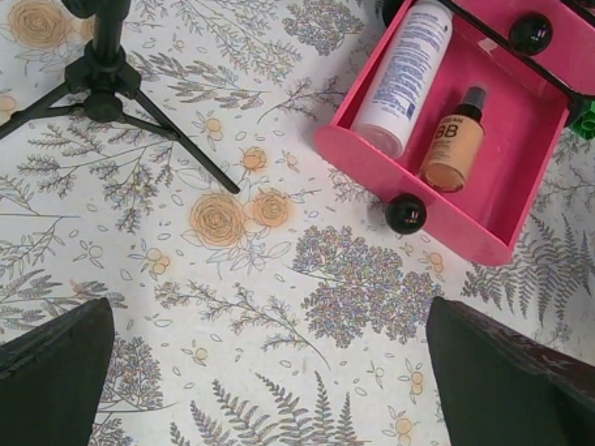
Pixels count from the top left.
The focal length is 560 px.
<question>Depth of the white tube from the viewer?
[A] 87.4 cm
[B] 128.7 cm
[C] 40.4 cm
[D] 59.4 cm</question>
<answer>[C] 40.4 cm</answer>
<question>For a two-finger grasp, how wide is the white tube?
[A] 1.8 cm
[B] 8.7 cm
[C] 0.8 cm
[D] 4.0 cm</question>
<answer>[D] 4.0 cm</answer>
